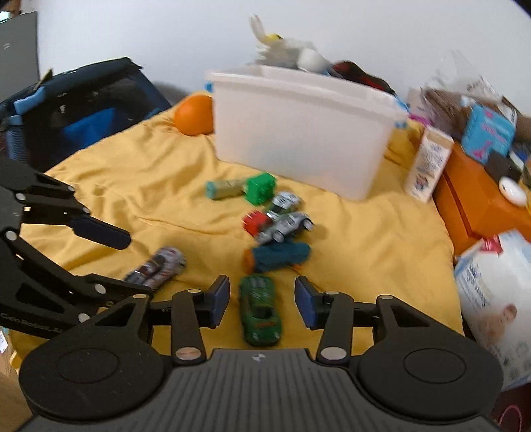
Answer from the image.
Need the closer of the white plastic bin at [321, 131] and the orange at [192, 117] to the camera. the white plastic bin
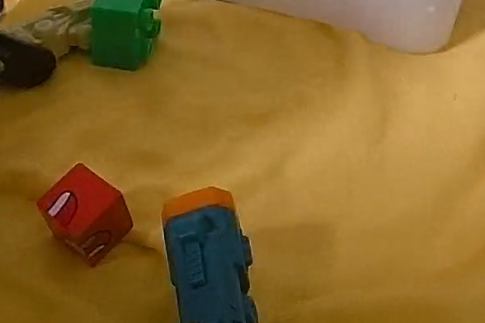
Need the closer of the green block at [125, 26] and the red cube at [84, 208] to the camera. the red cube
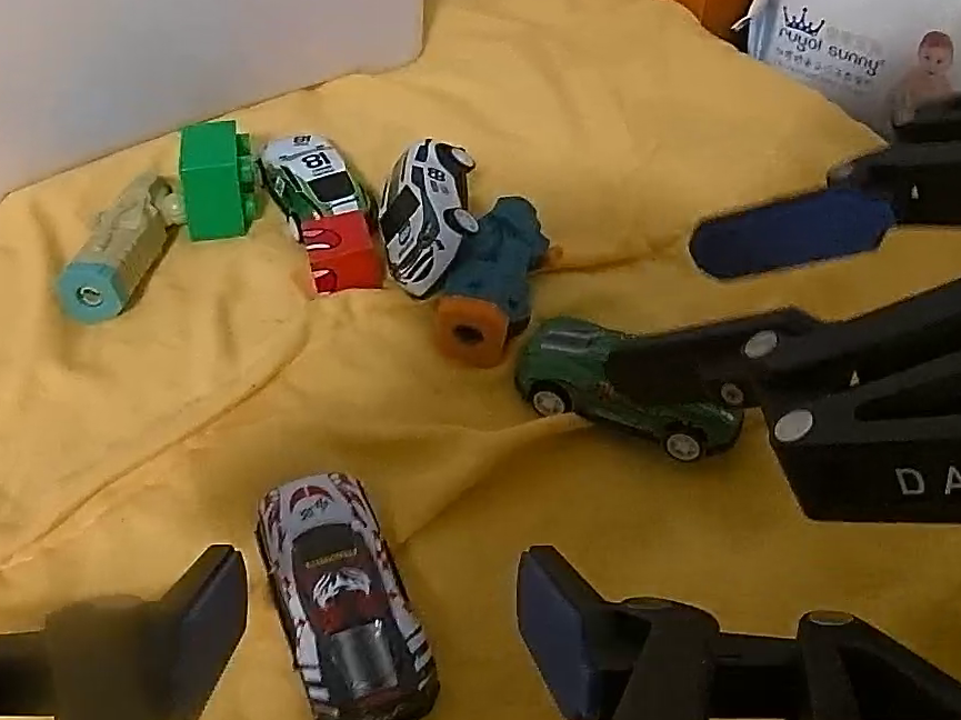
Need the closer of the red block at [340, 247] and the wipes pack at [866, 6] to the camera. the red block
